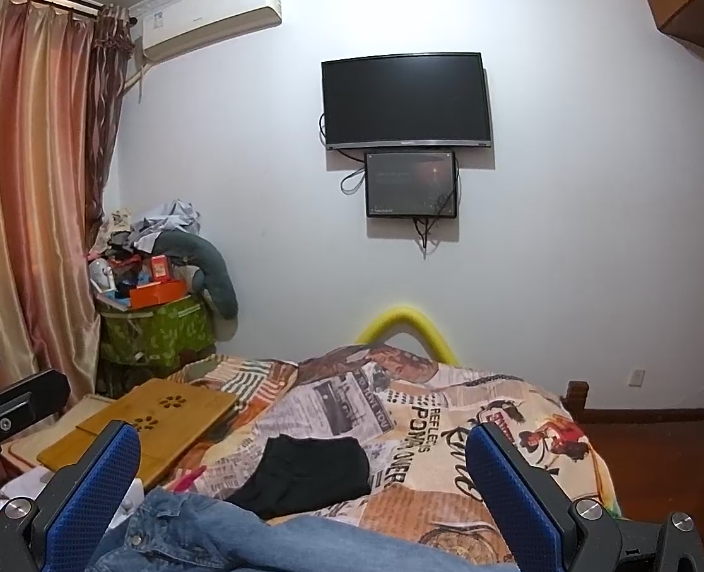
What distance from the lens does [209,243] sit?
186.3 centimetres

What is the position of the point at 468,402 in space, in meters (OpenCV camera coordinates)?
(0.281, 0.268, 0.867)

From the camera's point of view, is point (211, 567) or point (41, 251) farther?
point (41, 251)

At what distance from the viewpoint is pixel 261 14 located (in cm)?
158.2

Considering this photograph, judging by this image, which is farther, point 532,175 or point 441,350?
point 441,350

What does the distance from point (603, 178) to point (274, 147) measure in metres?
1.572

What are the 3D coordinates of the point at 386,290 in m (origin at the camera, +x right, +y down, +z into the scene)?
(0.159, 0.019, 1.809)

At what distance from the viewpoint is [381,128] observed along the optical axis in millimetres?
1616

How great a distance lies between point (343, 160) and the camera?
1746 mm

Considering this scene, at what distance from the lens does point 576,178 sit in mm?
1504

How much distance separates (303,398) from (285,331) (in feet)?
3.424

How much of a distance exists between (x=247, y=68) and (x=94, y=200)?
1134mm

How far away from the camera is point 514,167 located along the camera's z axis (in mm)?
1570

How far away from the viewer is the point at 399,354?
109.0 cm

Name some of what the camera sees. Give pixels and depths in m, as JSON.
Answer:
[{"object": "cluttered green box", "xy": [154, 329], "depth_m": 1.608}]

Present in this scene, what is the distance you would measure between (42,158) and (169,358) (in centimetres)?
122.4

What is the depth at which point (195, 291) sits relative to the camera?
1830 mm

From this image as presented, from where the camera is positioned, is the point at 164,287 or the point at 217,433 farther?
the point at 164,287
